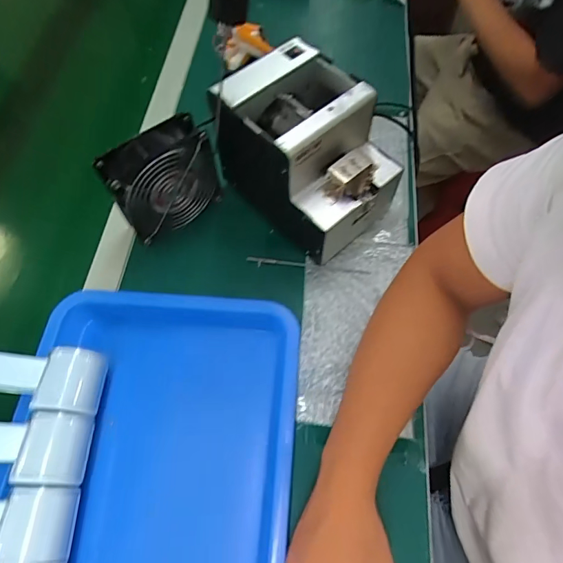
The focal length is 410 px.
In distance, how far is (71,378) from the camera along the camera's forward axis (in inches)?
15.00

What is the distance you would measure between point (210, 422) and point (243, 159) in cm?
29.2

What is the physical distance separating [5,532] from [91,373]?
13.6 cm

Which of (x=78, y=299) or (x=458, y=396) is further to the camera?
(x=458, y=396)

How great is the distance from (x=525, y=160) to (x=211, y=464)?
16.32 inches

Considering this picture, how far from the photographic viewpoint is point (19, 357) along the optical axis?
387 millimetres

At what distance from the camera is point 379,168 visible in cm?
45.1

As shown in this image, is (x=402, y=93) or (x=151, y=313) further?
(x=402, y=93)

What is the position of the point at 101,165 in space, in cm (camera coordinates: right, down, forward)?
(-18.4, -11.9, 42.4)

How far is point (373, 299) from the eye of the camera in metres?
0.466

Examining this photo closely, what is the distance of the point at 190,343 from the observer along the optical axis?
0.449m

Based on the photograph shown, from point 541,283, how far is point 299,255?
0.851 ft

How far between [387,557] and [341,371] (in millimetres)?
164

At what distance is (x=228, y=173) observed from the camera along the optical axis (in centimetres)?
52.1

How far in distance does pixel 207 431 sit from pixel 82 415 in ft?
0.425

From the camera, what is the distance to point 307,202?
0.435m

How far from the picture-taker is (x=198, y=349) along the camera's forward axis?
0.448 m

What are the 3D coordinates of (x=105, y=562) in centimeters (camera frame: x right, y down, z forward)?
(-16.3, 26.1, 38.4)

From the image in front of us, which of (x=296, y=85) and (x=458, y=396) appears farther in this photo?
(x=458, y=396)

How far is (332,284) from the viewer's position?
0.474m

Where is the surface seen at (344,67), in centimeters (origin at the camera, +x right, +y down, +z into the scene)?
(13.5, -45.9, 88.7)

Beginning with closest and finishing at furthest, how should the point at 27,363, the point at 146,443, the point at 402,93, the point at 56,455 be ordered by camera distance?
the point at 56,455
the point at 27,363
the point at 146,443
the point at 402,93

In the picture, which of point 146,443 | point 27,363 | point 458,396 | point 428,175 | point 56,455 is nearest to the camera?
point 56,455
